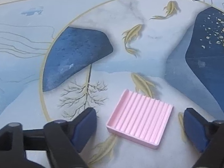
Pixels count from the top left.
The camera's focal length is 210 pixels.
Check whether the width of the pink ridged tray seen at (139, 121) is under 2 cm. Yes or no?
no
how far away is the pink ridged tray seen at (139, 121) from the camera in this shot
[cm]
As far as I can tell, the pink ridged tray seen at (139, 121) is 15.9 cm from the camera.
